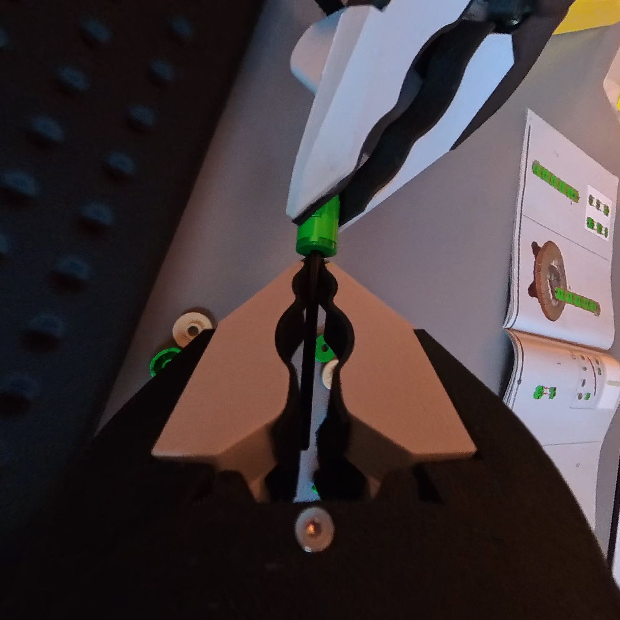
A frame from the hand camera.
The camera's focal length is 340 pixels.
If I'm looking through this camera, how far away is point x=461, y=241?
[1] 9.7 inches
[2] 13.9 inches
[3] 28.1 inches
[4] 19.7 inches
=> [1] 9.7 inches
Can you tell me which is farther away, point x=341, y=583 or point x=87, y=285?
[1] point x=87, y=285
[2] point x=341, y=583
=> [1] point x=87, y=285
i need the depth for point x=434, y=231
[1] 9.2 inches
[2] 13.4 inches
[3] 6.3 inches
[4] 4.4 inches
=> [1] 9.2 inches
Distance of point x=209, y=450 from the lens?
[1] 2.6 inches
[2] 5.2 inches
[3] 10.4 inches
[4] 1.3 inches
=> [1] 2.6 inches
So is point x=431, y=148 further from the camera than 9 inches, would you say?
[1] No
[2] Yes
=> [1] No
